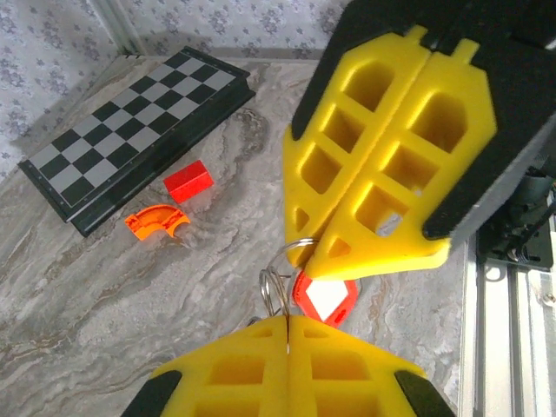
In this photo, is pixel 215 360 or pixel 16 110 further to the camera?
pixel 16 110

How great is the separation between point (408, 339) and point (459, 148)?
1.032ft

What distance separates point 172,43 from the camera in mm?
777

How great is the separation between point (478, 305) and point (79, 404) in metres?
0.429

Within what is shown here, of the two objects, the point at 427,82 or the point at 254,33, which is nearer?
the point at 427,82

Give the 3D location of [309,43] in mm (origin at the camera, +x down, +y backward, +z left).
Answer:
(-331, -679, -55)

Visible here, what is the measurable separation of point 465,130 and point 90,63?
852mm

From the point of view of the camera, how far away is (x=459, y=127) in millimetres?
76

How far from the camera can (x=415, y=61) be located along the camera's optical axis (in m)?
0.077

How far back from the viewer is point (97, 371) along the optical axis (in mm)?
372

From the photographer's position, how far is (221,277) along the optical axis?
1.346 ft

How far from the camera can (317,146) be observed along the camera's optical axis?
92 millimetres

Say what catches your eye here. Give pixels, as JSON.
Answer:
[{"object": "silvery wire ring", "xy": [271, 286]}]

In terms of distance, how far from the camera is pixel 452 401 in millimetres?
303

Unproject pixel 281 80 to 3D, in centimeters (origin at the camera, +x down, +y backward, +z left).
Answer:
(-22.8, -60.2, 0.1)

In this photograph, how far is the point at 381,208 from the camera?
93mm

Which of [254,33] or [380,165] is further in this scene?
[254,33]

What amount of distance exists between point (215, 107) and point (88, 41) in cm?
39.9
